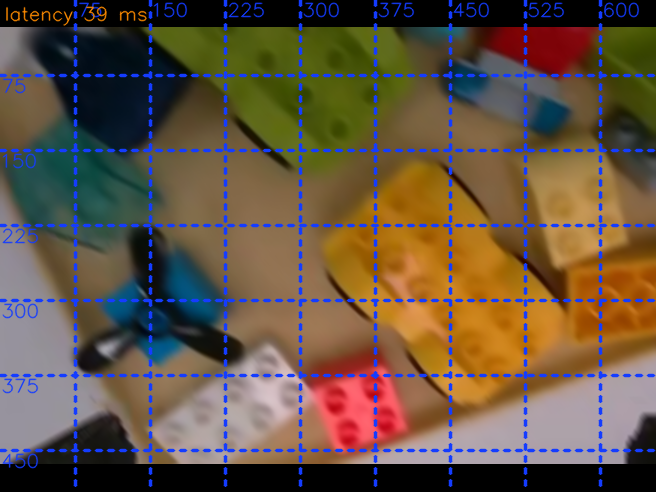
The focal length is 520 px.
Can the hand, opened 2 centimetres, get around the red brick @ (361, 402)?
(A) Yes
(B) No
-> (B) No
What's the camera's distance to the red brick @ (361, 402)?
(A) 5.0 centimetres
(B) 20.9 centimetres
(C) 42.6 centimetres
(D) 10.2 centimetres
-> (B) 20.9 centimetres
